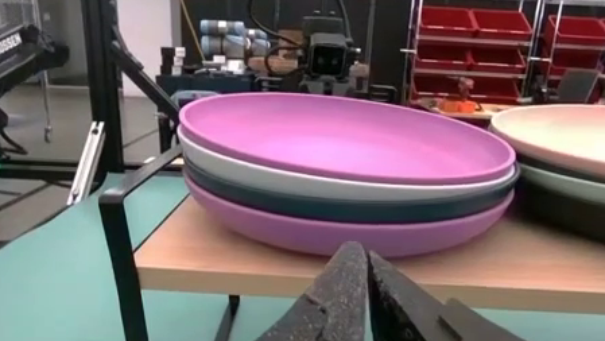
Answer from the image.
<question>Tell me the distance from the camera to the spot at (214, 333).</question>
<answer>around 38.1 cm</answer>
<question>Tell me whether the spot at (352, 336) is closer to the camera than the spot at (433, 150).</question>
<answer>yep</answer>
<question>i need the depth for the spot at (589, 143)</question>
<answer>around 30.9 cm</answer>
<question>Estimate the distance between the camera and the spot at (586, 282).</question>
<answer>around 19.2 cm</answer>
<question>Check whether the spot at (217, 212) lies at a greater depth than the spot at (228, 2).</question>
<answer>nope</answer>
